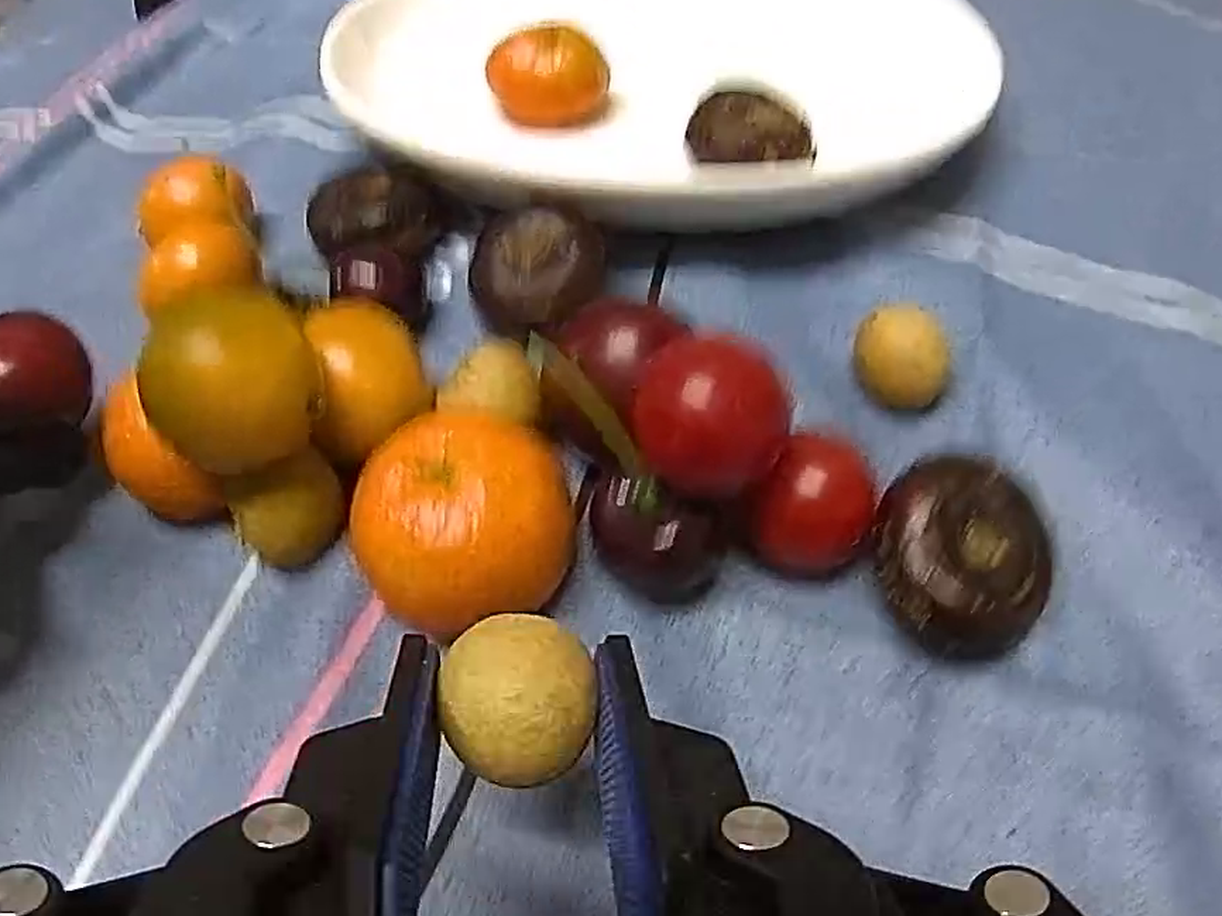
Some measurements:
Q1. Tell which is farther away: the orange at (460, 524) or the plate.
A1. The plate

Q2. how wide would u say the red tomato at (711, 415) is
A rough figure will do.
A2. 1in

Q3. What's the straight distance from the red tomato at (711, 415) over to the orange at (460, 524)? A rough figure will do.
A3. 2in

